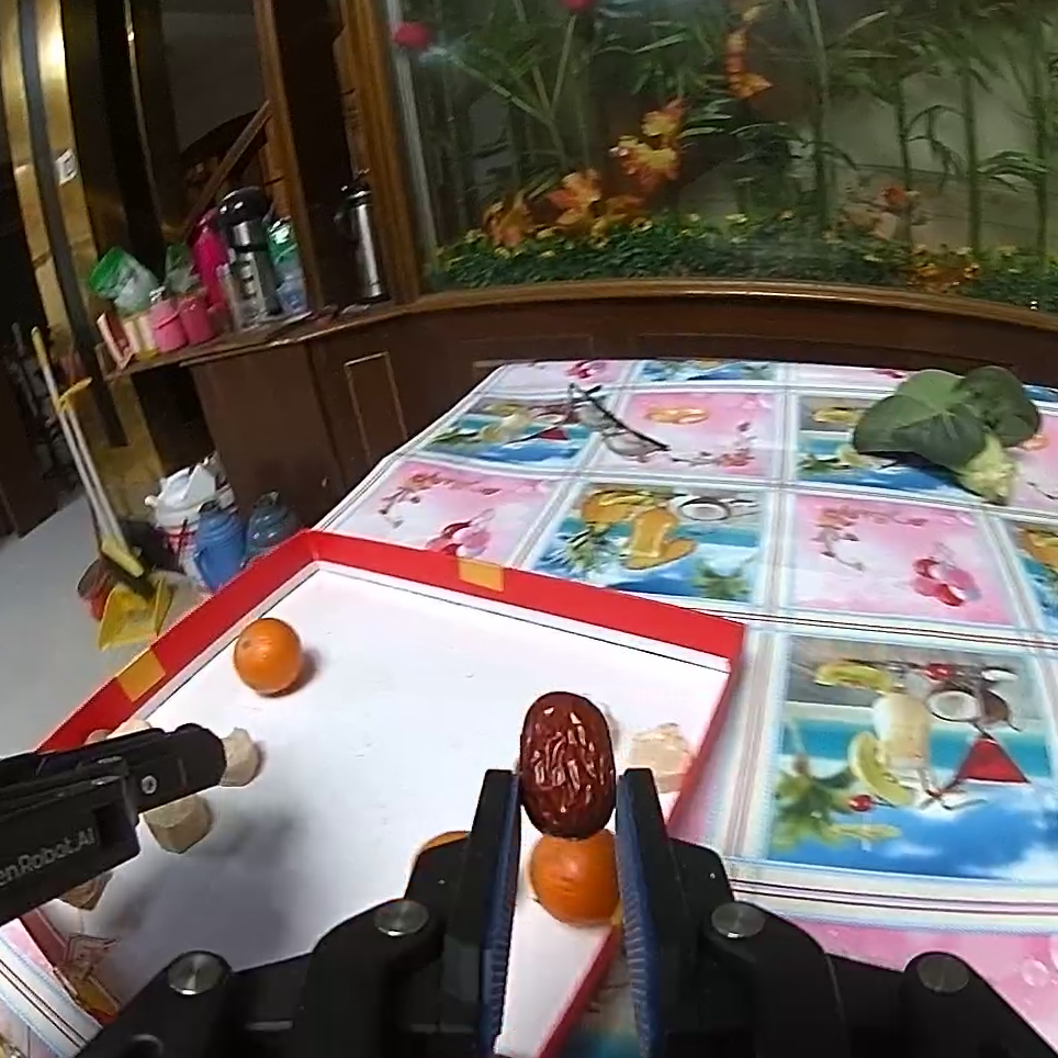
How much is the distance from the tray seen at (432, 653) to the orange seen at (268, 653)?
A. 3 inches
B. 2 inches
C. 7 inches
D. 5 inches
A

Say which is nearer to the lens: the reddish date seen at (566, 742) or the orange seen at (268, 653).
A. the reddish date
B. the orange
A

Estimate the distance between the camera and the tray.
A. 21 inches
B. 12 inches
B

